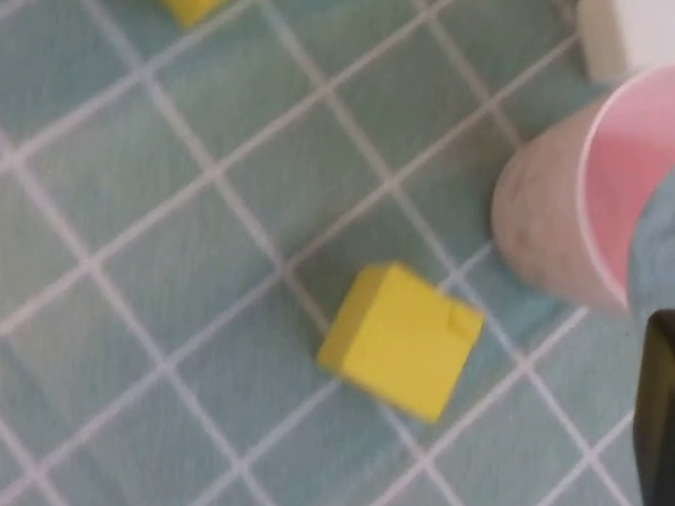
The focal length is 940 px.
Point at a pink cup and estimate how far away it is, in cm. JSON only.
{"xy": [571, 193], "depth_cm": 26.9}
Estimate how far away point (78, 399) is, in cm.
29.5
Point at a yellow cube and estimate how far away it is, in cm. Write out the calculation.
Location: (402, 337)
Opposite edges: (341, 304), (461, 368)
Span in pixels = √((461 − 341)² + (368 − 304)²) = 136 px
True span ≈ 4.4 cm
Depth = focal length × true span ÷ span in pixels = 940 × 4.4 ÷ 136 = 30.4 cm
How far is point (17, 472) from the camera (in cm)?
28.8
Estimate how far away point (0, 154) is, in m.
0.300
